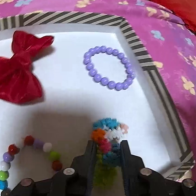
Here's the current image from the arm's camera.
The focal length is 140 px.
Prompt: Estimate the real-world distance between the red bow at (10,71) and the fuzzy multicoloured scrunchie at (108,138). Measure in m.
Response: 0.114 m

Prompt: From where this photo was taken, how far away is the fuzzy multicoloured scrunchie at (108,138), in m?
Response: 0.126 m

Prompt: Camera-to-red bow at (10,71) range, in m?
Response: 0.117 m

